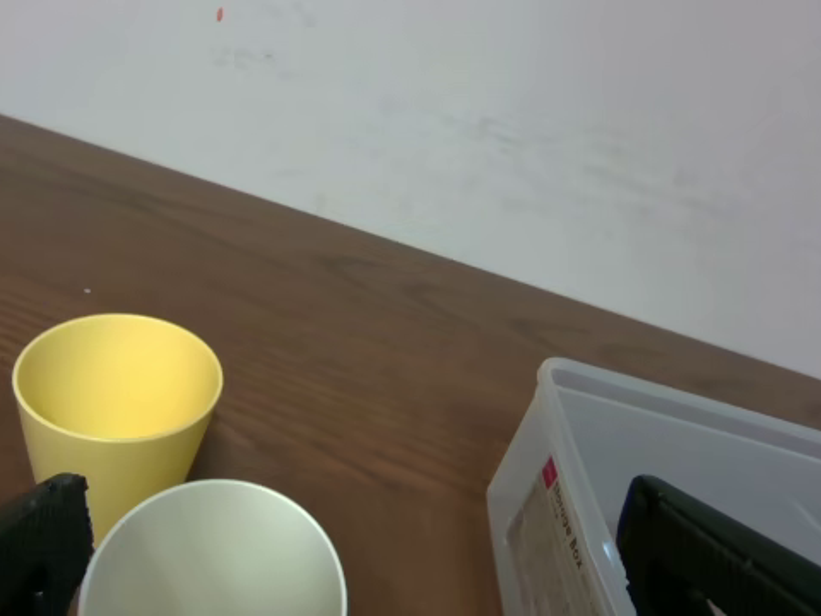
Say which of the container at pixel (611, 428) and the yellow cup at pixel (117, 373) is closer to the gripper's fingertips. Answer in a sentence.
It's the yellow cup.
distance from fingertips to the white cup at pixel (216, 550)? Tell me briefly.
0.134 m away.
